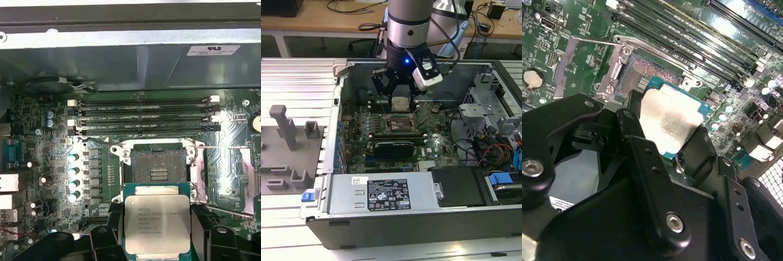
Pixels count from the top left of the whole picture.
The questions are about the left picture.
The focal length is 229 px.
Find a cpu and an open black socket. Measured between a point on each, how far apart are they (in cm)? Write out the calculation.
Cpu: pixel (155, 222), depth ≈ 14.4 cm
Open black socket: pixel (159, 166), depth ≈ 24.6 cm
Offset in the image plane ≈ 1.9 cm
Depth offset = 24.6 - 14.4 = 10.2 cm
Straight-line distance = √(offset in the image plane² + depth offset²) = √(1.9² + 10.2²) = 10.4 cm
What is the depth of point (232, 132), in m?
0.25
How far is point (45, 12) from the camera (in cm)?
10.2
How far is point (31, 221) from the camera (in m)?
0.24
